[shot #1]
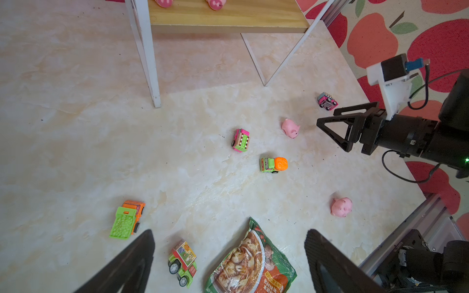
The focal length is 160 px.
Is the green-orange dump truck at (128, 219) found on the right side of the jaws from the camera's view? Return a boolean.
False
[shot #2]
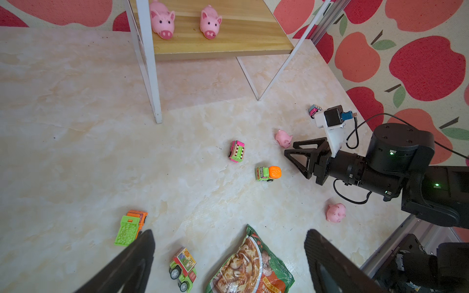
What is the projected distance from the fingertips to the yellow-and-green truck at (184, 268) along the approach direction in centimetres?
8.4 centimetres
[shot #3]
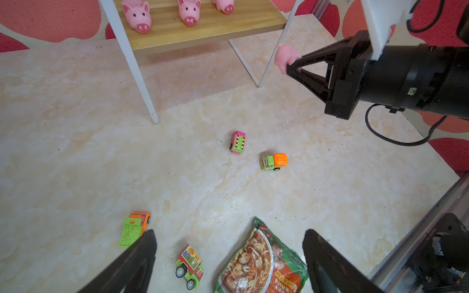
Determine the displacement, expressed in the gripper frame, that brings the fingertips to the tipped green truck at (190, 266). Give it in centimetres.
Left by 5.9 centimetres / down by 17.8 centimetres / forward by 8.2 centimetres
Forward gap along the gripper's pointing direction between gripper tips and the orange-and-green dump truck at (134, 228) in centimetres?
11.0 centimetres
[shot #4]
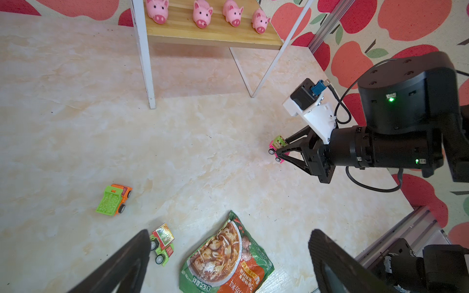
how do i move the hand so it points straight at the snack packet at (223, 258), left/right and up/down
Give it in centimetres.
Left by 1.0 centimetres / down by 20.3 centimetres
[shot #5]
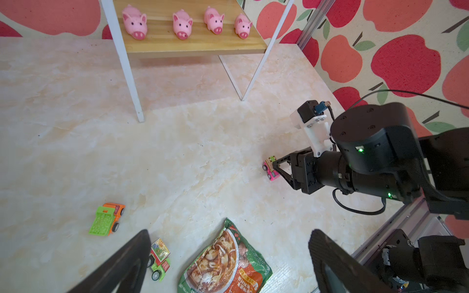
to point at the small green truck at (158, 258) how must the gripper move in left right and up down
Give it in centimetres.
Left by 11.1 centimetres / down by 18.0 centimetres
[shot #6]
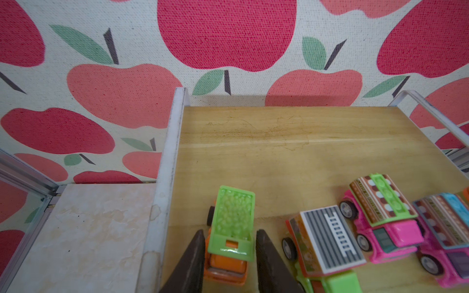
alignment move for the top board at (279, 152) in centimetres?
Right by 5.1 centimetres / up by 0.5 centimetres
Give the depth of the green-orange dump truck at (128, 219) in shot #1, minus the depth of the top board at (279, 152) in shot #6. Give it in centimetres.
6.7 centimetres
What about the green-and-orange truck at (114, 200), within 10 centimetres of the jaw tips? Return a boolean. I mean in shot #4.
False
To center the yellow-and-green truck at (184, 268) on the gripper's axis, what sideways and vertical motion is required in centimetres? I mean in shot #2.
Left by 7.0 centimetres / down by 18.7 centimetres
